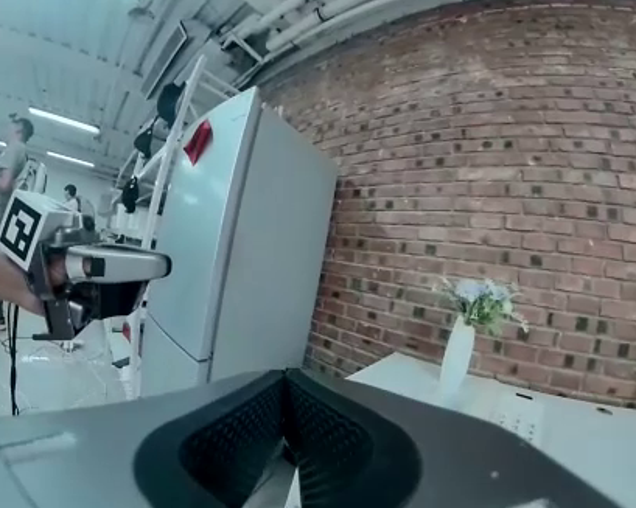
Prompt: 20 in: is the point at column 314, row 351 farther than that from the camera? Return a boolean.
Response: true

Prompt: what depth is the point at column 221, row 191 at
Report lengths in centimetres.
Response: around 62 cm

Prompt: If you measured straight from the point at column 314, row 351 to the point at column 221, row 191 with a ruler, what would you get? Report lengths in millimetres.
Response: around 829 mm

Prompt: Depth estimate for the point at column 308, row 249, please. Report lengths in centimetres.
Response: around 95 cm

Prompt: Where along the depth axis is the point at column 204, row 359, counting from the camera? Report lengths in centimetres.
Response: around 59 cm

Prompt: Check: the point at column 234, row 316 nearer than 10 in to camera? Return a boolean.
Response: false

